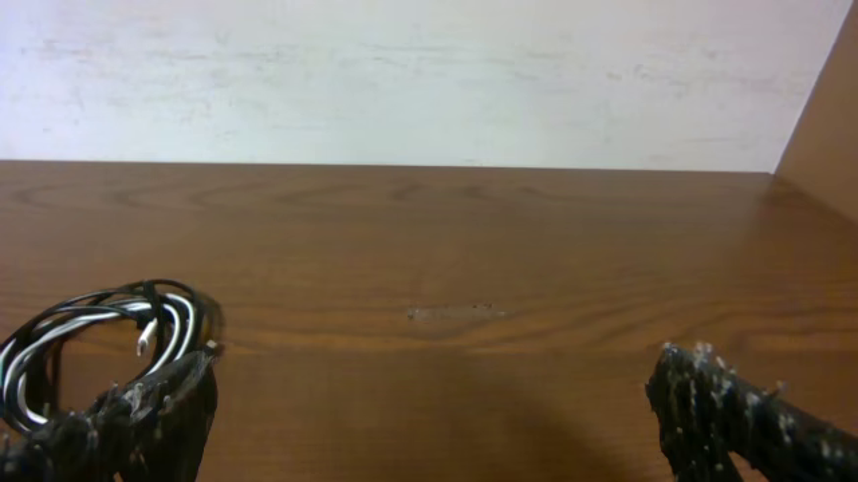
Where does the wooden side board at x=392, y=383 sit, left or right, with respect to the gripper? The answer is left.
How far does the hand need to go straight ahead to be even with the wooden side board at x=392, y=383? Around 6.2 in forward.
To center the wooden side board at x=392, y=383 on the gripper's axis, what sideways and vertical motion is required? You'd move 0.9 in left and 5.6 in down.
